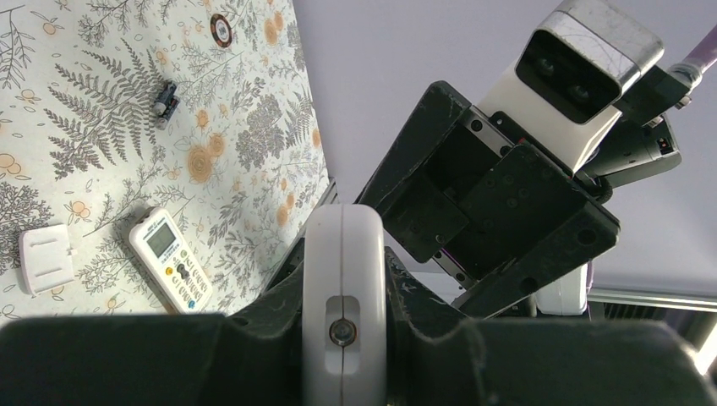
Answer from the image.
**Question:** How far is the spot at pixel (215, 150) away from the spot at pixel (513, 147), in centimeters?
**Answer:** roughly 39.2 cm

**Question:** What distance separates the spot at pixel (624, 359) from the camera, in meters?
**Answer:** That's 0.032 m.

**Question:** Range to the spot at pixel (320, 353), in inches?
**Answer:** 2.6 in, roughly.

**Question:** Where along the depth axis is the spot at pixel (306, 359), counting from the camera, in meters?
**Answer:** Roughly 0.068 m from the viewpoint.

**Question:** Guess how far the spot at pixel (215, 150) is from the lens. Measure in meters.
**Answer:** It's about 0.465 m away.

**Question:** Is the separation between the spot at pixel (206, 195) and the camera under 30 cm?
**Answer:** No.

